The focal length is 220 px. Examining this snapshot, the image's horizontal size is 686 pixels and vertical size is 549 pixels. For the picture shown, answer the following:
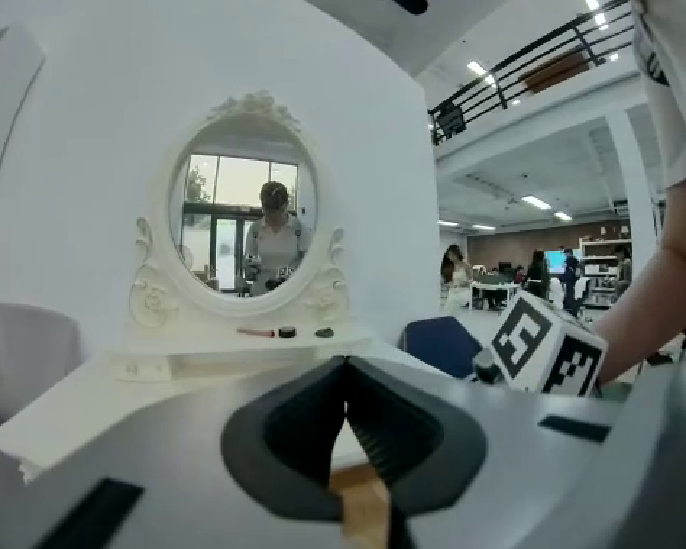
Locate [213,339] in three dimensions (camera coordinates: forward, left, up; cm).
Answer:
(54.1, 34.8, -18.4)

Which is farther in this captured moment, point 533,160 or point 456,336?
point 533,160

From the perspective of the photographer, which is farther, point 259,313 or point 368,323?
point 368,323

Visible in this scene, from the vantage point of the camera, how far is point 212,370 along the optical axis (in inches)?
20.90

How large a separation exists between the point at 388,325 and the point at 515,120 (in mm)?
2753

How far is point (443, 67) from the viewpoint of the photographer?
3.168 metres

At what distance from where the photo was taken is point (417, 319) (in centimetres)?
92.9

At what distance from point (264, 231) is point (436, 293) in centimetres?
78.9

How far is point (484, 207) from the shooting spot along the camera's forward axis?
4.306 meters

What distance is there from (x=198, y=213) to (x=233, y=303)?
0.284m

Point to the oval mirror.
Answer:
[246, 218]

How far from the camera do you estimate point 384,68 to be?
0.780 m

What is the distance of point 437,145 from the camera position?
287.6 cm

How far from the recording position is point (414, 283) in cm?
90.4

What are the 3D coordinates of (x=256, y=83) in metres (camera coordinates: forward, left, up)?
(0.538, 0.291, 0.630)

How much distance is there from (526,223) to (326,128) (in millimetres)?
6346

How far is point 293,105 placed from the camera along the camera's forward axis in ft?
1.975

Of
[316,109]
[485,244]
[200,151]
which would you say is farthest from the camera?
[485,244]
